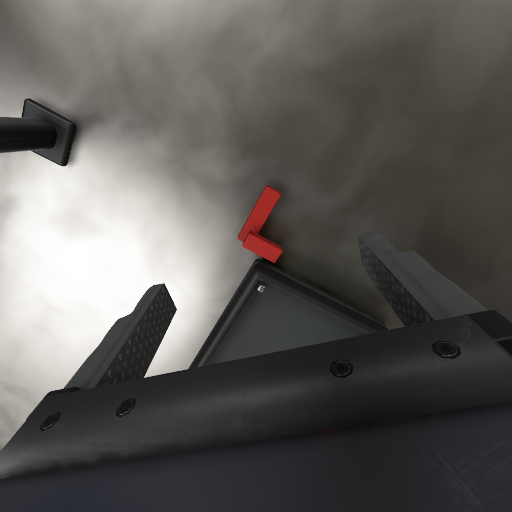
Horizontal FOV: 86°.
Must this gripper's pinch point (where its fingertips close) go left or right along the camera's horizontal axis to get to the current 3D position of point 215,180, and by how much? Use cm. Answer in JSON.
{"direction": "left", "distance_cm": 3.2}

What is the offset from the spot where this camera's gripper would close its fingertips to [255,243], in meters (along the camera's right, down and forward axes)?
(-0.003, -0.020, 0.041)

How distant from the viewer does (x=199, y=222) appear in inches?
8.18

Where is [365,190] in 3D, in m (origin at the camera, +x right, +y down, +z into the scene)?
(0.078, -0.047, 0.195)

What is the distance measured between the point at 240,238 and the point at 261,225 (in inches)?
0.74

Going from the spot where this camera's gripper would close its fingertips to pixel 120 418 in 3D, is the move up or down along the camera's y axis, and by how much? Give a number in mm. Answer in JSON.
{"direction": "down", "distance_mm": 26}

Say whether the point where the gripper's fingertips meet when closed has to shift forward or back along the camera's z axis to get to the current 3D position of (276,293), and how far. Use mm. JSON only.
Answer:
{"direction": "forward", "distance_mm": 68}

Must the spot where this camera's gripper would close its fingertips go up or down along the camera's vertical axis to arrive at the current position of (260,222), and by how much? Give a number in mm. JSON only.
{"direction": "up", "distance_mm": 35}

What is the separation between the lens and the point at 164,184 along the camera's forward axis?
196mm

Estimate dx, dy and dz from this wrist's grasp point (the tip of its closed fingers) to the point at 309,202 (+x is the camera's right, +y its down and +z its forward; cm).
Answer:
(3.6, -5.0, 4.4)

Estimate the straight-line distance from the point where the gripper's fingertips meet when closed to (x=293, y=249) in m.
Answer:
0.068

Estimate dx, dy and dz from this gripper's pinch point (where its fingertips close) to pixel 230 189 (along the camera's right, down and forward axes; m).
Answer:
(-0.021, -0.059, 0.041)

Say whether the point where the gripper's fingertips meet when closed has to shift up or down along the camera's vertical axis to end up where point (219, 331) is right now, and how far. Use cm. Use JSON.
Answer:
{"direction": "down", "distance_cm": 5.0}

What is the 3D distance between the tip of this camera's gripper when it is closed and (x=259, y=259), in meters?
0.060

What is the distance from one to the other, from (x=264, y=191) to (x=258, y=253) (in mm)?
44

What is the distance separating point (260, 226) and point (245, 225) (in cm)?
1.1

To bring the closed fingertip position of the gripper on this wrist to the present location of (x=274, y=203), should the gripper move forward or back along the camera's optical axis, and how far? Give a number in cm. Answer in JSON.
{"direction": "forward", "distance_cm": 3.7}

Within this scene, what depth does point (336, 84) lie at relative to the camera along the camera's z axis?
0.169 m

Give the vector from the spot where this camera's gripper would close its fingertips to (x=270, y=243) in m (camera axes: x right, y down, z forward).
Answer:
(0.008, -0.020, 0.043)

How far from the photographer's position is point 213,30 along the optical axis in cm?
15.9
